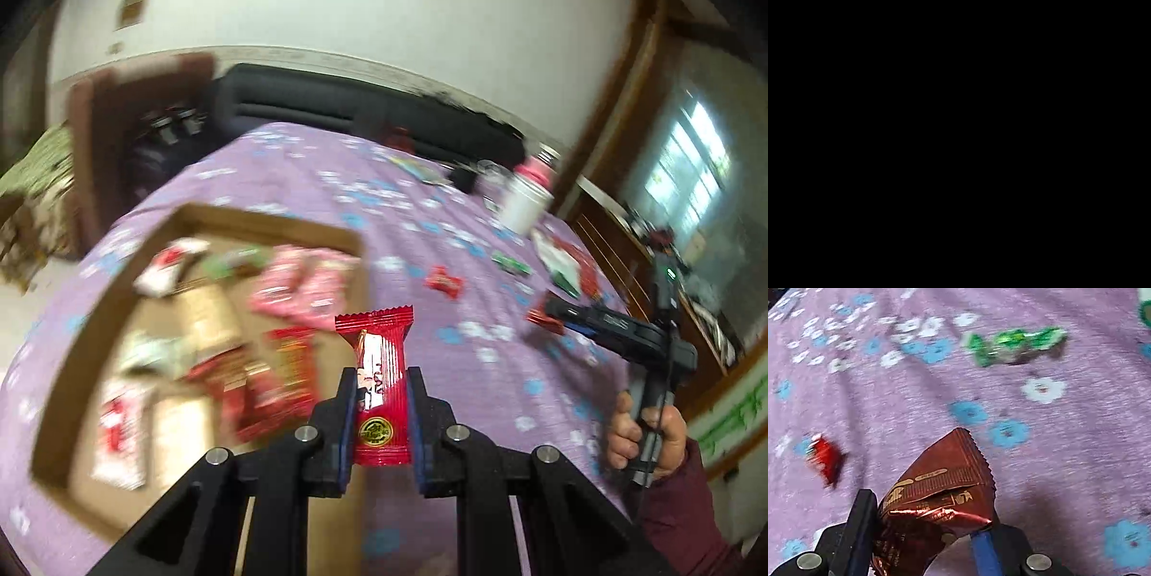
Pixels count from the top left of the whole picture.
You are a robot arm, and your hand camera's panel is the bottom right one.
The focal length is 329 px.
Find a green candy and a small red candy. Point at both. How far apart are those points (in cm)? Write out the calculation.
Green candy: at (1013, 346), depth ≈ 21.1 cm
Small red candy: at (824, 457), depth ≈ 22.2 cm
Gap across the image ≈ 14.9 cm
Depth gap = 22.2 - 21.1 = 1.1 cm
Distance = √(gap across the image² + depth gap²) = √(14.9² + 1.1²) = 14.9 cm
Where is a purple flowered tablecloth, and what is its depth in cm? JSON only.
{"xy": [1112, 461], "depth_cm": 14.3}
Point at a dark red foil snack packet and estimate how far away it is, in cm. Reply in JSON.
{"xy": [941, 499], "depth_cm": 10.3}
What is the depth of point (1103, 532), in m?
0.12
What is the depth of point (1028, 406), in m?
0.19
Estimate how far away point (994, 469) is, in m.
0.17
